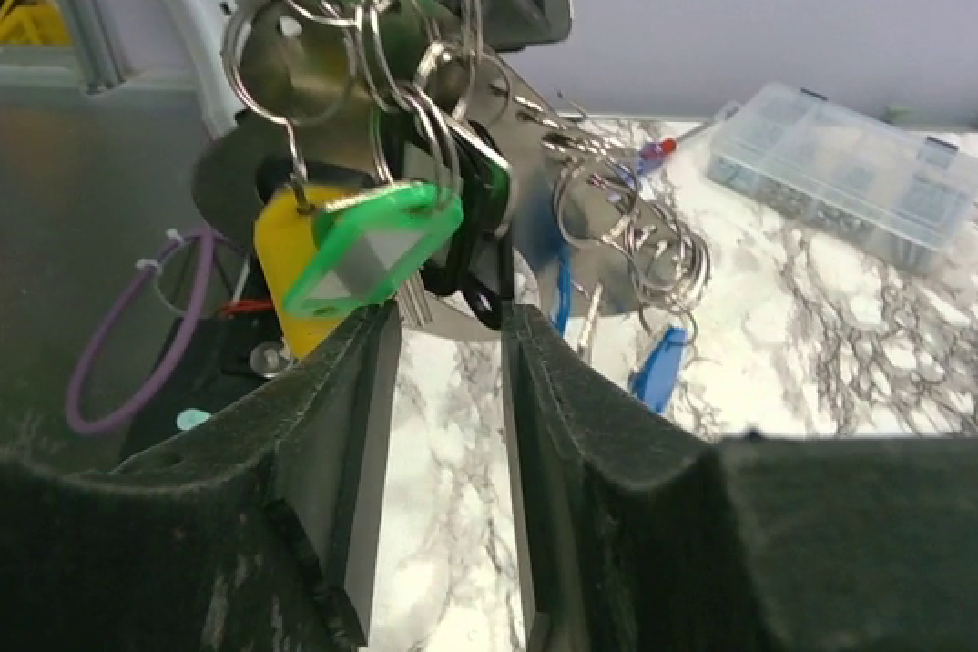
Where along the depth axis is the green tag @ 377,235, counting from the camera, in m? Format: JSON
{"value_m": 0.125}
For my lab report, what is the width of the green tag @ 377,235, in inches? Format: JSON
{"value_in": 1.2}
